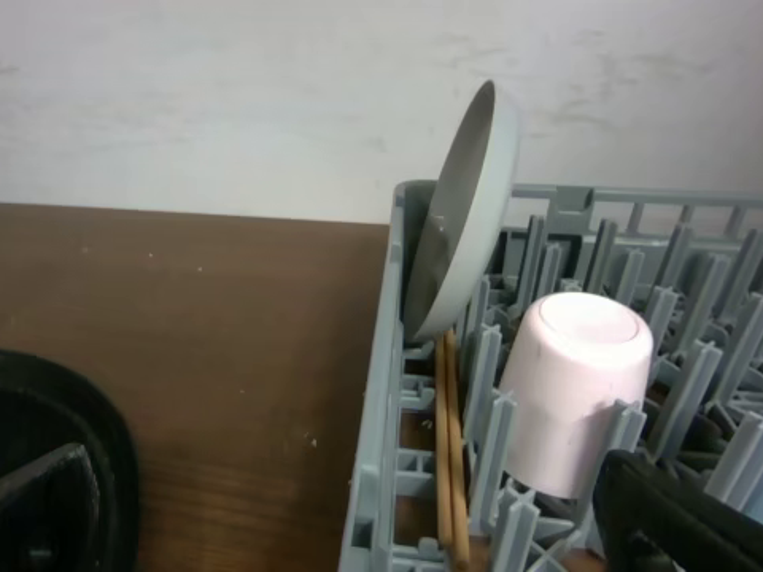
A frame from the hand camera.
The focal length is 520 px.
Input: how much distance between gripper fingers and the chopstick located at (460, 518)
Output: The chopstick located at (460, 518) is 17.9cm away.
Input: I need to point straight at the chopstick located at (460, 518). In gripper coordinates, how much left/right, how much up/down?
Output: You'd move 5.8cm right and 13.2cm down.
